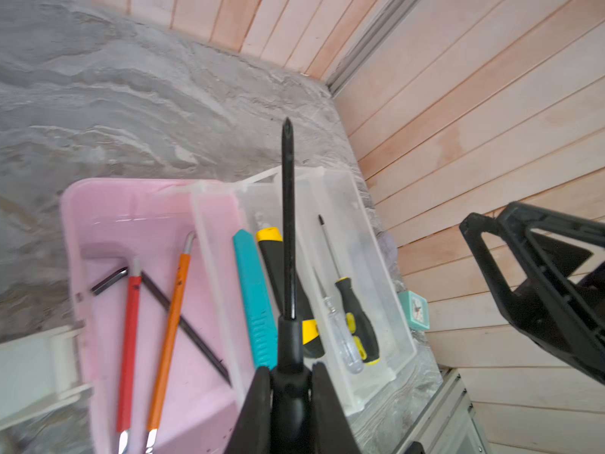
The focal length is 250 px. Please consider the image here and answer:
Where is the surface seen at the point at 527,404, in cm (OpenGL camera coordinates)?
(43.8, -32.4, -51.0)

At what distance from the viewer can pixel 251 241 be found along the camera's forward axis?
27.4cm

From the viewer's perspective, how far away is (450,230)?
1.887 feet

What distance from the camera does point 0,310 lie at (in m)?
0.20

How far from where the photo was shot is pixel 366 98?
67.7 centimetres

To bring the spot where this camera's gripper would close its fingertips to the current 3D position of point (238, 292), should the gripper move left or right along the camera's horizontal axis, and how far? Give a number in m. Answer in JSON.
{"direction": "left", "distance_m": 0.058}

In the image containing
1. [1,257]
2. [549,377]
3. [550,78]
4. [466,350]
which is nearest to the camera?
[1,257]

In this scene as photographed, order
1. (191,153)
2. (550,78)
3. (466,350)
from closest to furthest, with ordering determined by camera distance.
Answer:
(191,153), (550,78), (466,350)

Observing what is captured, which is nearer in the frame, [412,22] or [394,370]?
[394,370]

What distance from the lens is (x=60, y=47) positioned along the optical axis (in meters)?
0.30

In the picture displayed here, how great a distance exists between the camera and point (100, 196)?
227 millimetres

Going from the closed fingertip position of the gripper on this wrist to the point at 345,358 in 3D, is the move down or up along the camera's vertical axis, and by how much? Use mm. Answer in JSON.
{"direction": "down", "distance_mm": 64}

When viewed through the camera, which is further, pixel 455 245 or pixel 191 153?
pixel 455 245

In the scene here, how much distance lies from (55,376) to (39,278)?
10.4cm

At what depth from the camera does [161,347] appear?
255 millimetres

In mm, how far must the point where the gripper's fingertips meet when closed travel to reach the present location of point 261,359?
155

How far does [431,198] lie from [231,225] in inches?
19.40

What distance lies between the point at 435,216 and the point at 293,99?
15.73 inches

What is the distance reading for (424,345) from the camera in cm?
54.5

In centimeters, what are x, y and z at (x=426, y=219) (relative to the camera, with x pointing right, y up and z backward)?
(28.7, 1.5, -60.7)

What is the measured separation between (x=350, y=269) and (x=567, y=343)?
185mm

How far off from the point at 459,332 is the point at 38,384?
0.69 meters

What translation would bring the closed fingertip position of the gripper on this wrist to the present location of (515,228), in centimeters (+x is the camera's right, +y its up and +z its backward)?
(12.4, 5.2, -5.6)

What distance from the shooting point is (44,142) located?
259 mm

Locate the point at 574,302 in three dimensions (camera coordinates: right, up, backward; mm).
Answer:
(141, -37, -138)

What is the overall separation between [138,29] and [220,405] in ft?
1.65

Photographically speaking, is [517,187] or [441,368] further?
[441,368]
